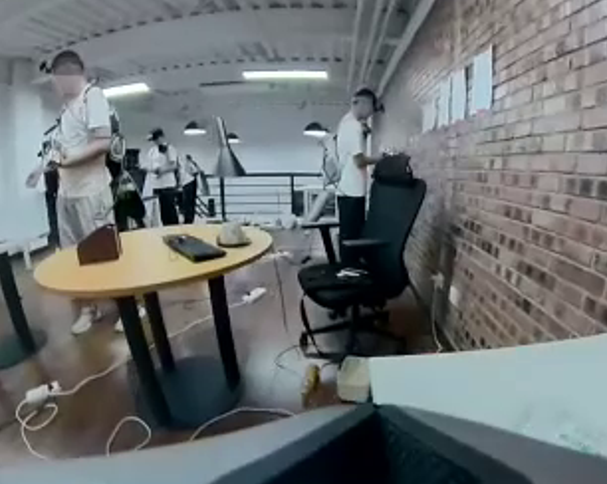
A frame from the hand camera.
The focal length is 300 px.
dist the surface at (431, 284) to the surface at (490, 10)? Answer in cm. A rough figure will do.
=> roughly 163cm
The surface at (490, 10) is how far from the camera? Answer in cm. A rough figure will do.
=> About 97cm from the camera.
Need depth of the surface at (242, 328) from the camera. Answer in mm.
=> Roughly 2019mm.
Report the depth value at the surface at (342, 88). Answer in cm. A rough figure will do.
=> It's roughly 448cm from the lens.
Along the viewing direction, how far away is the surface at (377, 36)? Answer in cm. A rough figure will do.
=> Depth: 287cm.
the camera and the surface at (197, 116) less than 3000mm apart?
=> no
